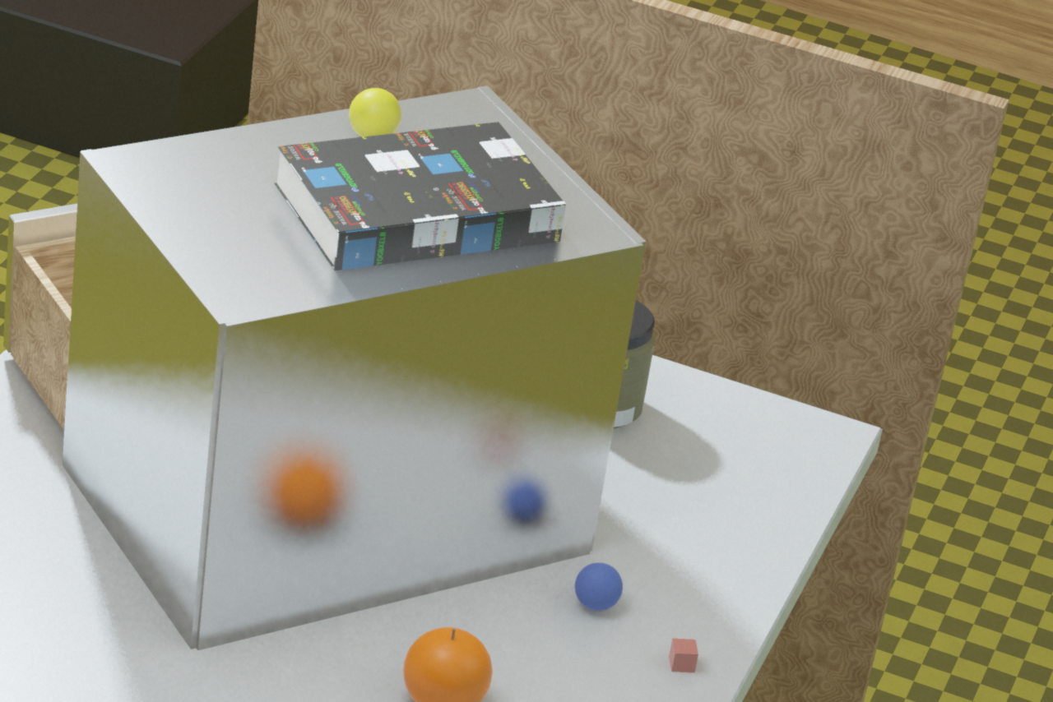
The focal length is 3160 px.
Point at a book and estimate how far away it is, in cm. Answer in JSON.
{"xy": [418, 195], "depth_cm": 245.3}
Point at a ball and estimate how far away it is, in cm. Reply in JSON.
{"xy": [375, 113], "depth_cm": 255.6}
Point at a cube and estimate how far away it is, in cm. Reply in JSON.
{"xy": [683, 655], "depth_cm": 254.3}
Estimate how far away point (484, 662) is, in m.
2.45
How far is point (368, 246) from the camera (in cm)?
241.2
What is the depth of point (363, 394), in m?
2.44
